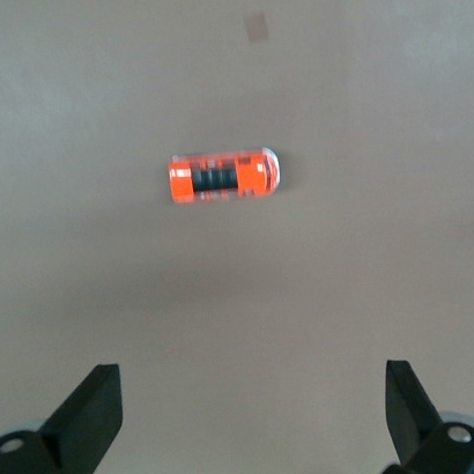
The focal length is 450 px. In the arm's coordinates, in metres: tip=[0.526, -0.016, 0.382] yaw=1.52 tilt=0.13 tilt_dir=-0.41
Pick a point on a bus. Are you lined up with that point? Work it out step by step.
Bus: pixel (222, 175)
Where the gripper would land: (290, 186)
Error right in the picture ≈ -0.074 m
Error up in the picture ≈ 0.020 m
Picture right, in the arm's axes = (cos(yaw), sin(yaw)) = (cos(1.52), sin(1.52)) = (0.051, 0.999)
Picture up, in the arm's axes = (-sin(yaw), cos(yaw)) = (-0.999, 0.051)
Move = error right * picture right + error up * picture up = -0.074 * (0.051, 0.999) + 0.020 * (-0.999, 0.051) = (-0.024, -0.073) m
Target = tip + move = (0.526, -0.016) + (-0.024, -0.073) = (0.502, -0.089) m
Distance to move = sqrt((-0.024)^2 + (-0.073)^2) = 0.077 m
Lined up (within 0.02 m)? 0.077 >= 0.02, so no
